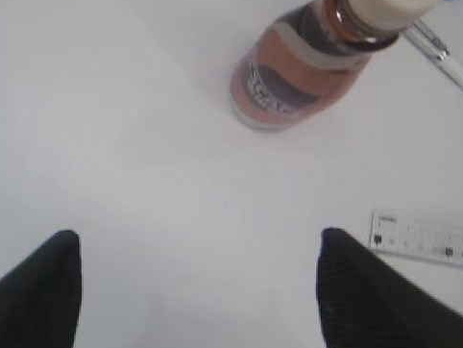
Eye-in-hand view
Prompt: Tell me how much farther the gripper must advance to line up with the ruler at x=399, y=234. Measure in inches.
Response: 7.2

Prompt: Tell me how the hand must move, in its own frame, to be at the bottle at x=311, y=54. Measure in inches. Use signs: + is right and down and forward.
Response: [2.0, -1.2, 4.5]

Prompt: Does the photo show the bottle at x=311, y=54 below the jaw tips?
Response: no

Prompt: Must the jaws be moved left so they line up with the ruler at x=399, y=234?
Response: no

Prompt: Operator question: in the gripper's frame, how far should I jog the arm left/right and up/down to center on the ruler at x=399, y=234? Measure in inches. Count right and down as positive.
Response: [5.5, 4.2]

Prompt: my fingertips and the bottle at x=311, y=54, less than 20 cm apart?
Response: yes

